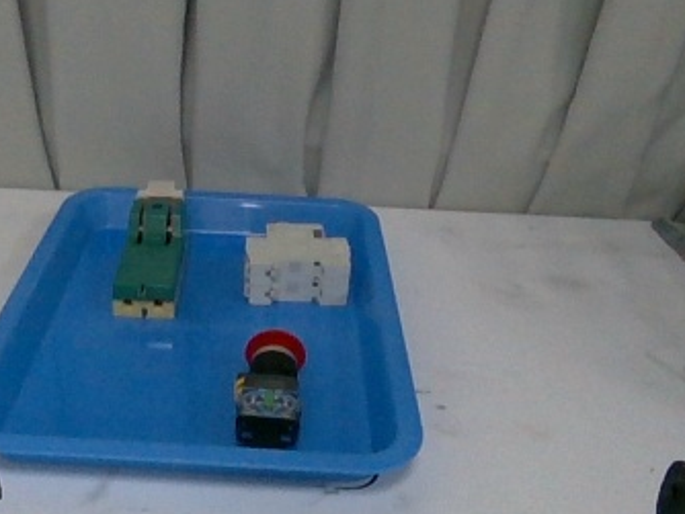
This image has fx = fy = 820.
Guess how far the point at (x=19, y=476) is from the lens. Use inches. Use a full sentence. In this image, the depth of the point at (x=19, y=476) is roughly 17.2 in.
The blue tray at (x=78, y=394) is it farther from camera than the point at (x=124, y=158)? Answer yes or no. no
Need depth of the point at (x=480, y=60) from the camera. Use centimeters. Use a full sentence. The point at (x=480, y=60) appears at a camera distance of 68.2 cm.
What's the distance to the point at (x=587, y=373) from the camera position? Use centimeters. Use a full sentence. Seen from the camera, the point at (x=587, y=373) lies at a depth of 57.8 cm.
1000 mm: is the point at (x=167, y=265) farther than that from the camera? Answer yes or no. no
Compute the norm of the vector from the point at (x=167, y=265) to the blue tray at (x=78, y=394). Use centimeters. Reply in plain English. Straight-line distance, the point at (x=167, y=265) to the blue tray at (x=78, y=394): 12.4 cm.
